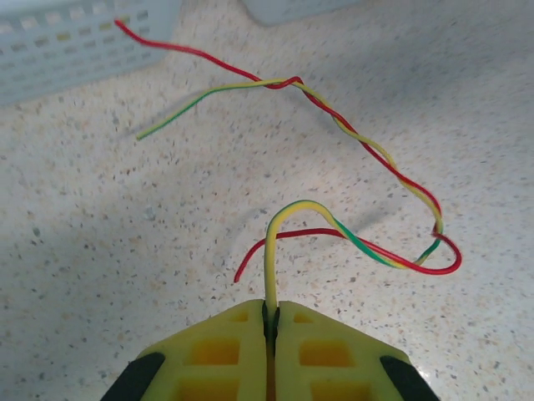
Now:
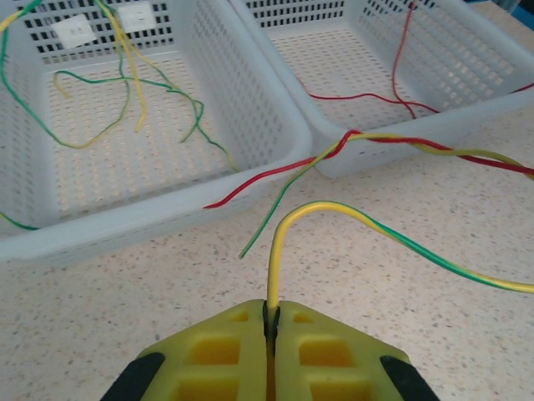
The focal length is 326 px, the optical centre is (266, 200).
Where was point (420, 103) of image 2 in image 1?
out of view
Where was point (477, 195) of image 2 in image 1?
[440, 53]
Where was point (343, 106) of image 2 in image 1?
out of view
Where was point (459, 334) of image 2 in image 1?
[414, 203]
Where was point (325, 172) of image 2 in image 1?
[259, 15]
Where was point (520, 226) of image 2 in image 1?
[482, 87]
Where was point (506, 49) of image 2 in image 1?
out of view
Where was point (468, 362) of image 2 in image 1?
[422, 230]
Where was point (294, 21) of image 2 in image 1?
out of view
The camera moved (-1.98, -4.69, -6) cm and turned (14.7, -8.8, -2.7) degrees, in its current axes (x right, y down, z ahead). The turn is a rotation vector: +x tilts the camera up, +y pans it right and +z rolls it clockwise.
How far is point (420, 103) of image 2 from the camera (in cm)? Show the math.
In image 1: out of view, so can't triangulate
Estimated depth ~ 42.9 cm
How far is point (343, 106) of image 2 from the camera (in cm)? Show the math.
In image 1: out of view, so can't triangulate
Estimated depth ~ 41.7 cm
